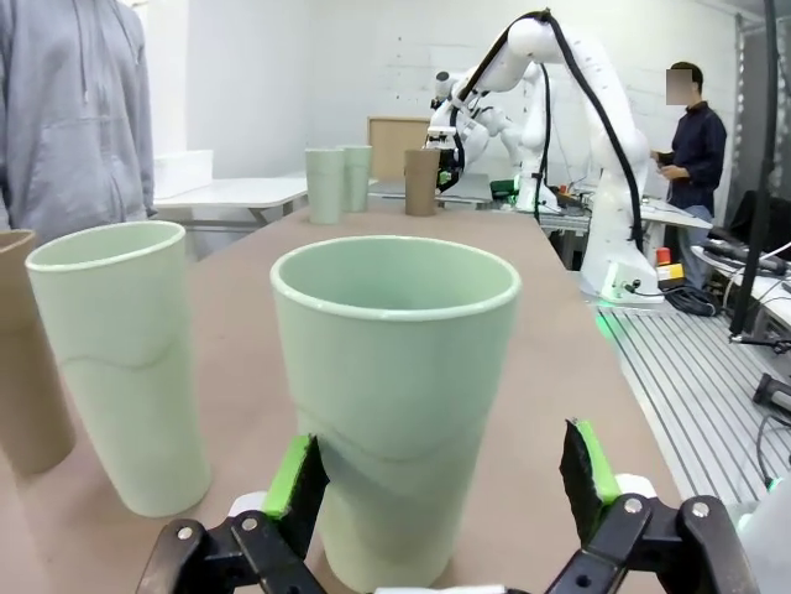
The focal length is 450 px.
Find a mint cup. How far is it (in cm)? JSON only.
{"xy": [392, 395], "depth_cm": 13.1}
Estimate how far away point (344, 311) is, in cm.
12.2
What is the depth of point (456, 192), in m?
2.128
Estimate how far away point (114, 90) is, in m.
0.623
